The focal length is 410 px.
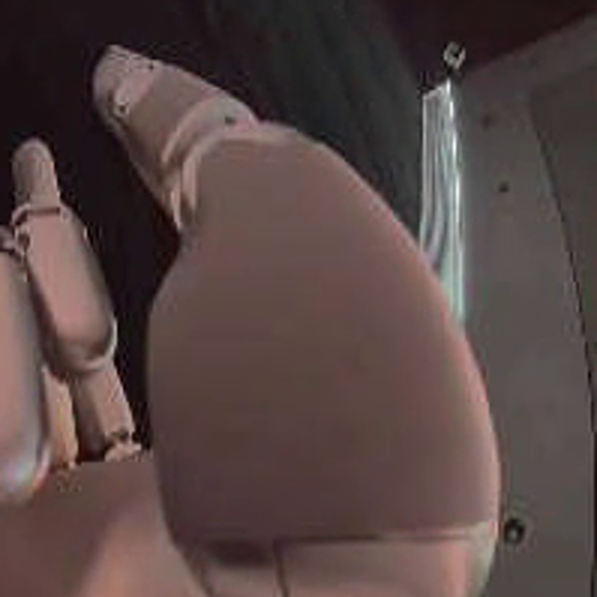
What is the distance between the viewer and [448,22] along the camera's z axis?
236.5 cm

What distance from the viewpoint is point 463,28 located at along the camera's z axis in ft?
7.796

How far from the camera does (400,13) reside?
2.346m

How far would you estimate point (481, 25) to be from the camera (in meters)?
2.358

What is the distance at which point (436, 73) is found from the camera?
8.162 feet
